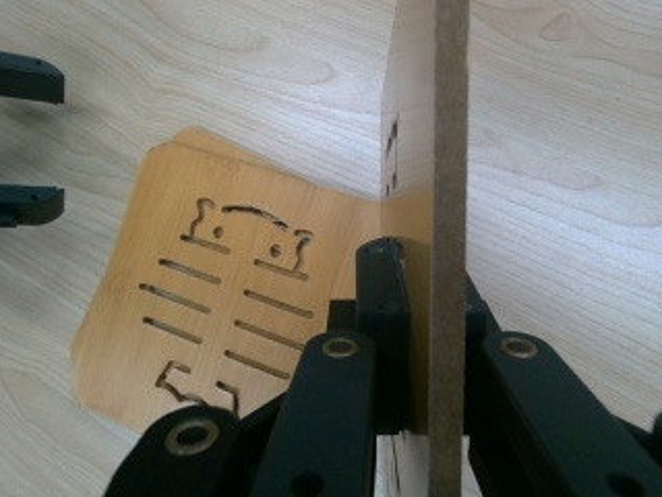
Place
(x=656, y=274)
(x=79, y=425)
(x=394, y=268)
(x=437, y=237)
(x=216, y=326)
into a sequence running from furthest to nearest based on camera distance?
(x=79, y=425), (x=216, y=326), (x=656, y=274), (x=394, y=268), (x=437, y=237)

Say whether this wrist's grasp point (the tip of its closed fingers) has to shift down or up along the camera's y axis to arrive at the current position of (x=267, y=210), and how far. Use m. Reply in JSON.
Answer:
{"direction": "up", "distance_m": 0.027}

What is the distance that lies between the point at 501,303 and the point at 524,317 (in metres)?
0.011

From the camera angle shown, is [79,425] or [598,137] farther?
[79,425]

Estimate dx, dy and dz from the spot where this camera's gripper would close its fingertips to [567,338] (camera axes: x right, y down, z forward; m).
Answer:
(0.083, 0.030, 0.071)

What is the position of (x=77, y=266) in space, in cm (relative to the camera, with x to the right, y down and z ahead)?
(-13.8, 1.0, 25.5)

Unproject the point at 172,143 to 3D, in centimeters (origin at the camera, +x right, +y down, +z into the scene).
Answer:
(-8.0, -5.3, 23.6)

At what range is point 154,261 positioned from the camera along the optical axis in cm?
23.1

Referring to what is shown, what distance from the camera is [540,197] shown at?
7.50 inches

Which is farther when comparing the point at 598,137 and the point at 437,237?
the point at 598,137

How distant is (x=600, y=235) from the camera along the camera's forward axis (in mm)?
182

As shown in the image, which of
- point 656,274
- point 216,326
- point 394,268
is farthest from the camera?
point 216,326

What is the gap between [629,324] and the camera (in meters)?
0.176

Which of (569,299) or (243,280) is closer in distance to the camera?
(569,299)

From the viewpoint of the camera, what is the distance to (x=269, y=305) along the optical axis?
0.211 meters

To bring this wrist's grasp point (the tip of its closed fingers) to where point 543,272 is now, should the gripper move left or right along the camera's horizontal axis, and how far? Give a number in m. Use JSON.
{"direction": "right", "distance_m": 0.074}

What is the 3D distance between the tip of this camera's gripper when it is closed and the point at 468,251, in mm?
97

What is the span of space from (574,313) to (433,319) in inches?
5.89

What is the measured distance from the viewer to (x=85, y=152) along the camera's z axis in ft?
0.855

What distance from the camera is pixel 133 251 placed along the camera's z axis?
0.236 m

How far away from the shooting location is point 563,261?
18.6cm

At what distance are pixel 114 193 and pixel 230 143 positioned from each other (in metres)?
0.073

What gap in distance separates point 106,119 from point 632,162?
10.50 inches

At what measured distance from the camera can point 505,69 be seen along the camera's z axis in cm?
20.0

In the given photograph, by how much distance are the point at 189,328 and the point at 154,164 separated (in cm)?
8.6

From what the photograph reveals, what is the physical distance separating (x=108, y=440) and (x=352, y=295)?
5.92 inches

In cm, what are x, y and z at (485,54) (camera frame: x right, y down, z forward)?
(7.2, -9.0, 20.3)
